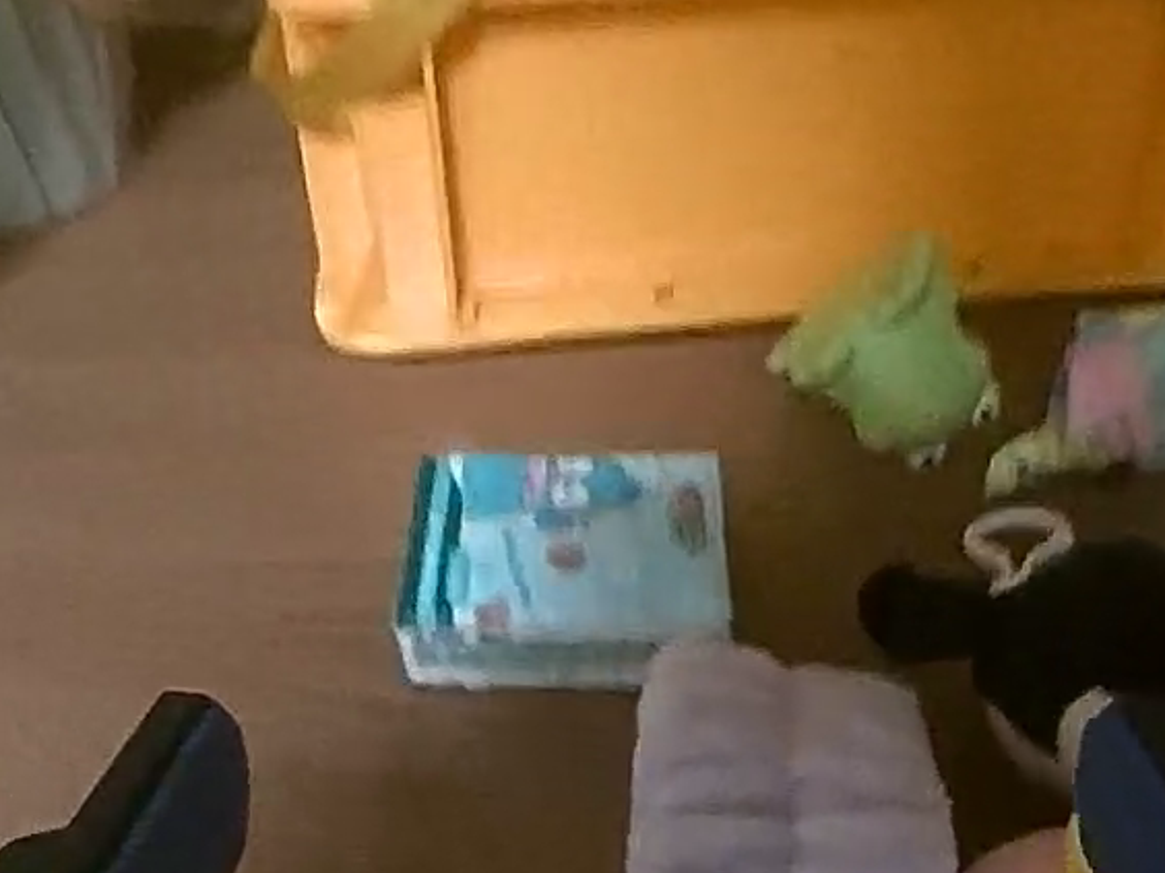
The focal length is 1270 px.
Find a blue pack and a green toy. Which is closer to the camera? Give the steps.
Blue pack: at (573, 568), depth ≈ 26.8 cm
Green toy: at (893, 351), depth ≈ 31.4 cm
Depths: 26.8 < 31.4
Closer: blue pack
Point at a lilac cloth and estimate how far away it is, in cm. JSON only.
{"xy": [790, 857], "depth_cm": 19.3}
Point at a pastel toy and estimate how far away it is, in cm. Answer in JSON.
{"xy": [1151, 382], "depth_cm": 30.7}
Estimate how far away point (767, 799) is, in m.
0.20
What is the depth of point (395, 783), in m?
0.26
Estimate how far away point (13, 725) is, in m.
0.26
